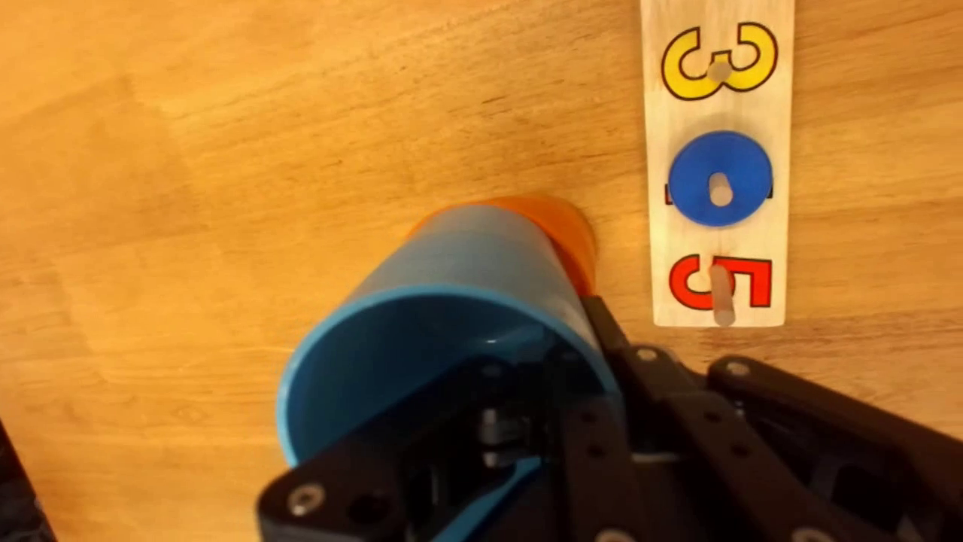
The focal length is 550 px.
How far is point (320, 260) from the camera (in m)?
0.329
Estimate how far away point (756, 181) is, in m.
0.215
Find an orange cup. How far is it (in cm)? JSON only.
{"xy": [571, 229], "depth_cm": 23.4}
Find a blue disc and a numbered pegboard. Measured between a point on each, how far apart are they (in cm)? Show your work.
Blue disc: pixel (694, 180), depth ≈ 22.3 cm
Numbered pegboard: pixel (718, 114), depth ≈ 22.2 cm
Offset in the image plane ≈ 2.8 cm
Depth offset = 22.3 - 22.2 = 0.1 cm
Total distance = √(offset in the image plane² + depth offset²) = √(2.8² + 0.1²) = 2.8 cm
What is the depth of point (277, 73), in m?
0.301
